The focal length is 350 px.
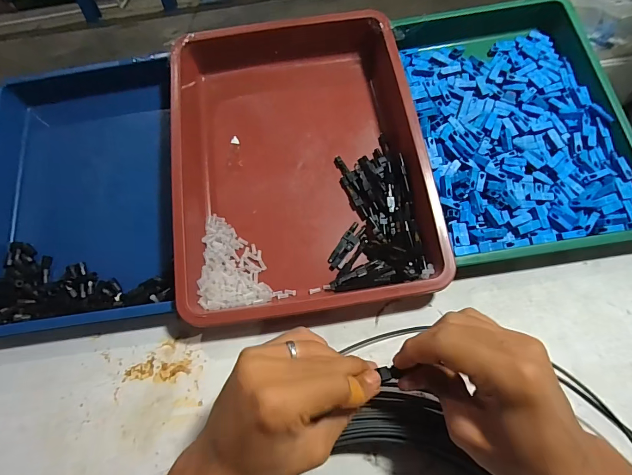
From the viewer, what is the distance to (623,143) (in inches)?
15.15

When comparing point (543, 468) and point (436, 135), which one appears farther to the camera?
point (436, 135)

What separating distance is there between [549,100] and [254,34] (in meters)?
0.366

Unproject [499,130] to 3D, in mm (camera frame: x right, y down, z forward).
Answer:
(213, -124, 413)

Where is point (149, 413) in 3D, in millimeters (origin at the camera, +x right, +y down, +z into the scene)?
(-148, 155, 314)

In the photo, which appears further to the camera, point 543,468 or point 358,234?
point 358,234

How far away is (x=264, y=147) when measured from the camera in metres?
0.435

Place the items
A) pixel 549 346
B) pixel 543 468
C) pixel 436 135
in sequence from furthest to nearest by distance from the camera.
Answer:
pixel 436 135, pixel 549 346, pixel 543 468

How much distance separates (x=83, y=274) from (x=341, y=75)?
39.1cm

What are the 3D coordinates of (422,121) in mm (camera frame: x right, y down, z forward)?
(124, -135, 413)

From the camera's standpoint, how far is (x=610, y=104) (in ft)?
1.295

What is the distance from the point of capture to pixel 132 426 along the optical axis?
309 millimetres

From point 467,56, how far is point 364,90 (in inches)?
5.44

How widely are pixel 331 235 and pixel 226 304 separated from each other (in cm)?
13.6

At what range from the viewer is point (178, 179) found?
1.208 ft

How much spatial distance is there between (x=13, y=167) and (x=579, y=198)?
0.654 metres

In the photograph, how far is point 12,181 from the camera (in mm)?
421

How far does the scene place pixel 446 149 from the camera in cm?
41.2

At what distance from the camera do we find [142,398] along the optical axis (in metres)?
0.323

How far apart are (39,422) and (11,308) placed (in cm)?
12.5

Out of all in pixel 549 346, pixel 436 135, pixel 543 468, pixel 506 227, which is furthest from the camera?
pixel 436 135

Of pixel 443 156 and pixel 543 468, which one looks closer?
pixel 543 468

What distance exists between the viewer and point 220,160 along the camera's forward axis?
42.8 cm
